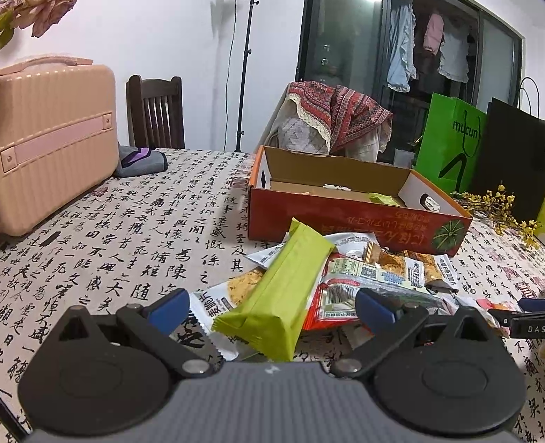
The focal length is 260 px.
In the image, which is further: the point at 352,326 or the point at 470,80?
the point at 470,80

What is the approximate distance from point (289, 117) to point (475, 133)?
0.835m

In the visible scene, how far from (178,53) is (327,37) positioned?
1242mm

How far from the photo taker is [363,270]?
227 millimetres

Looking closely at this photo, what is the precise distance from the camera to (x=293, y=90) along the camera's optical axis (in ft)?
3.750

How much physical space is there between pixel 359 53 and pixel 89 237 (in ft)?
7.104

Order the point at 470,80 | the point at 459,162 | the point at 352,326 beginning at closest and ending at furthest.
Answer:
the point at 352,326
the point at 459,162
the point at 470,80

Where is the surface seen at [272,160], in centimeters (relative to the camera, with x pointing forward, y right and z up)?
(50.2, 0.1, 11.9)

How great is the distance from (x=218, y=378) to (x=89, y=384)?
33mm

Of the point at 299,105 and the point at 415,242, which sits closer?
the point at 415,242

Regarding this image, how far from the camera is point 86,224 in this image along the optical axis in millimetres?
311

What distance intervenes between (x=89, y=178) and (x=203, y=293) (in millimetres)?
364

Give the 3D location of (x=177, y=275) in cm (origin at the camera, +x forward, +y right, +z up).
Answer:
(25.4, -9.8, -5.6)

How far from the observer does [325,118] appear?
3.618 feet

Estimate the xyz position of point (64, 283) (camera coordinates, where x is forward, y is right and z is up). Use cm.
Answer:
(21.0, -22.4, -6.5)

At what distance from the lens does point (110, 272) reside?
0.789ft

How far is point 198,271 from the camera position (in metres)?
0.266

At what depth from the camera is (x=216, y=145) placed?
6.025ft

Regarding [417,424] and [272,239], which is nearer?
[417,424]

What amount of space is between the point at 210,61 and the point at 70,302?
175.0cm

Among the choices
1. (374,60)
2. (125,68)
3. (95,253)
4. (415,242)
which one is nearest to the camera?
(95,253)

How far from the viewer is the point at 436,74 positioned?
2.672m

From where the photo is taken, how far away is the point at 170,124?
103.2 centimetres
